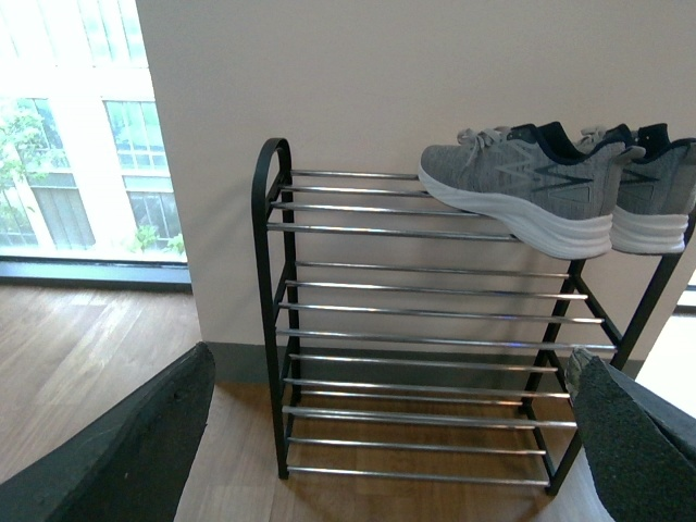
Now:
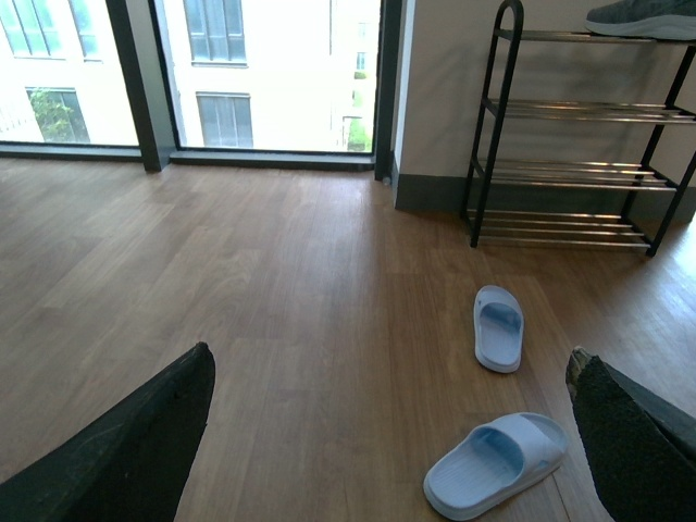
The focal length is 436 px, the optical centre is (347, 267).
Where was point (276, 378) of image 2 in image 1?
hidden
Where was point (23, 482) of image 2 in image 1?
on the gripper
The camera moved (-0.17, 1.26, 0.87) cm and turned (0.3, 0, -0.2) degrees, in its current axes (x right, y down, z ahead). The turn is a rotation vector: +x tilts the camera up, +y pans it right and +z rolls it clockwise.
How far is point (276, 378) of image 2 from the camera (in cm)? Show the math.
In image 1: hidden, so can't triangulate
Depth by eye: about 74.7 cm
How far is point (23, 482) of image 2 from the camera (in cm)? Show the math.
In image 1: it moves with the camera, so can't triangulate
Depth by eye: about 6.0 cm
